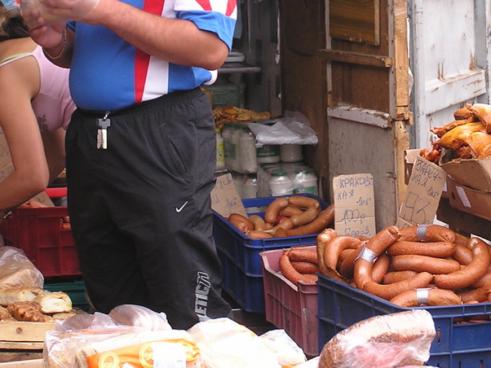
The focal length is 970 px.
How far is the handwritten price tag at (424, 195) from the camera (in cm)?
470.7
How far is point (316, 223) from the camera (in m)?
5.621
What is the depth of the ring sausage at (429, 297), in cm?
397.7
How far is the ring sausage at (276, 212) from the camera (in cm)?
587.1
